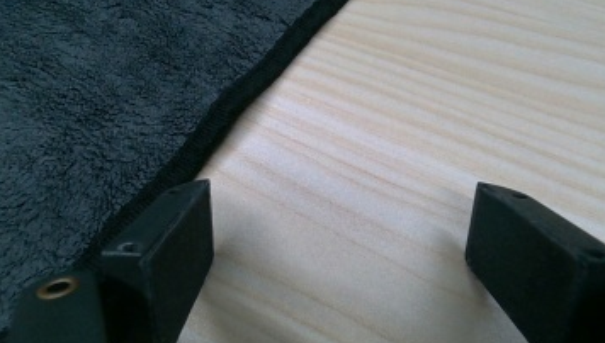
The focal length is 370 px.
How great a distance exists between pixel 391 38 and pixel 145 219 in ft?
0.402

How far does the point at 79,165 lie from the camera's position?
120mm

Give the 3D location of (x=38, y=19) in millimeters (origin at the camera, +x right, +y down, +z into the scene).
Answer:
(-113, -65, 157)

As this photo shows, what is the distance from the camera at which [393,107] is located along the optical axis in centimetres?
13.2

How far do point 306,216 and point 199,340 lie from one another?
0.145 feet

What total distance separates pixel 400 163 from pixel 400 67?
44 mm

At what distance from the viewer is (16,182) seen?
0.385ft

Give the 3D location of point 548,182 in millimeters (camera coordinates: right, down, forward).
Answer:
(78, 4, 117)

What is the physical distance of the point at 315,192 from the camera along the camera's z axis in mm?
116

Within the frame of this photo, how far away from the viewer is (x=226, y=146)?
12.4 centimetres

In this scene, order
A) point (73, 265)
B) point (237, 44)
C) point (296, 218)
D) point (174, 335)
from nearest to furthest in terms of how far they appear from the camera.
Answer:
point (174, 335) < point (73, 265) < point (296, 218) < point (237, 44)

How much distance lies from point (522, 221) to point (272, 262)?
6.3 cm

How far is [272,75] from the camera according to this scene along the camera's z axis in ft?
0.461

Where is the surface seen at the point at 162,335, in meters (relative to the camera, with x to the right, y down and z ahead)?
(-0.024, 0.028, 0.063)

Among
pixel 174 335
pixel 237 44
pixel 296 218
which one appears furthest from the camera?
pixel 237 44

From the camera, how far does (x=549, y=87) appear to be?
13.7 centimetres

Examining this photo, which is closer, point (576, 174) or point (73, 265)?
point (73, 265)

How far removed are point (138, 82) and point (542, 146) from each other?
0.479ft

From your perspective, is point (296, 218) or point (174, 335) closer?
point (174, 335)

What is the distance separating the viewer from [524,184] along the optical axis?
11.6 cm

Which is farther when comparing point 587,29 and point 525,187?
point 587,29

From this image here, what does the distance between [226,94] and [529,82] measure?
11.3cm

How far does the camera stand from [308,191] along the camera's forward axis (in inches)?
4.56
